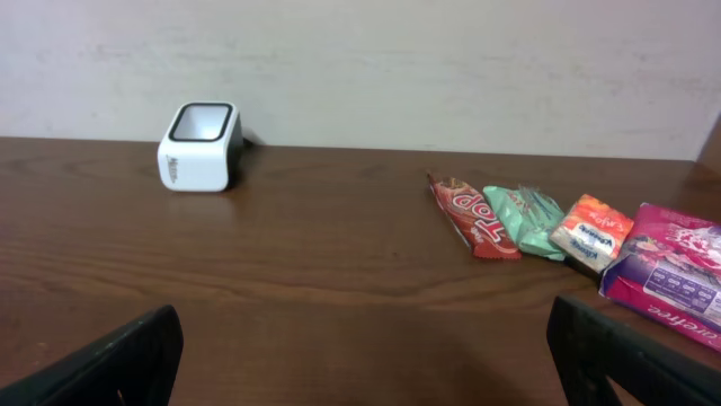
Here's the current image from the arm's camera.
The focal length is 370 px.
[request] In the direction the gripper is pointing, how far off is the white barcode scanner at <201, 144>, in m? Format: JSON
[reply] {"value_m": 0.374}
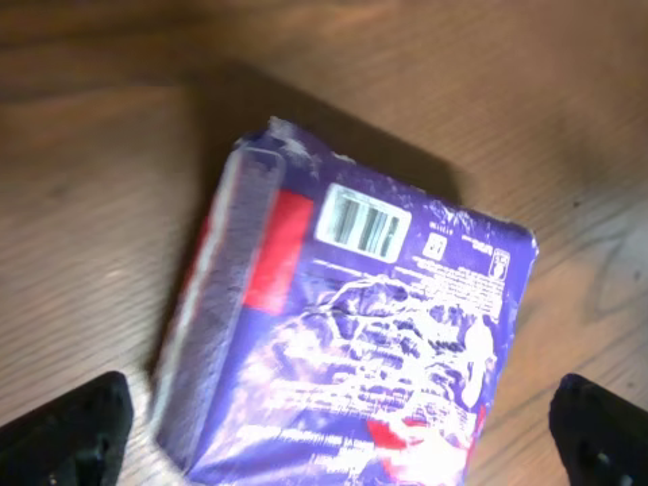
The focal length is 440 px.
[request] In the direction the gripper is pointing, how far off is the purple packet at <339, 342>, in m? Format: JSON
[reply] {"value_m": 0.045}
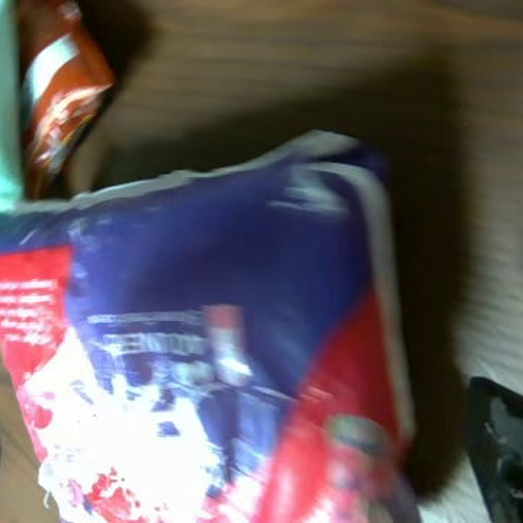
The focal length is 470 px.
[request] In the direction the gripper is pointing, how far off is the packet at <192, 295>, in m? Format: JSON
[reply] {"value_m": 0.018}
